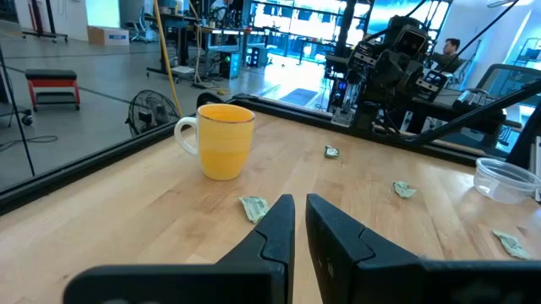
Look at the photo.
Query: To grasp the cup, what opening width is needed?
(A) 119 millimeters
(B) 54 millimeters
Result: (A) 119 millimeters
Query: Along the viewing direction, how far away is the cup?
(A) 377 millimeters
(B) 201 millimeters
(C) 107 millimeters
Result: (A) 377 millimeters
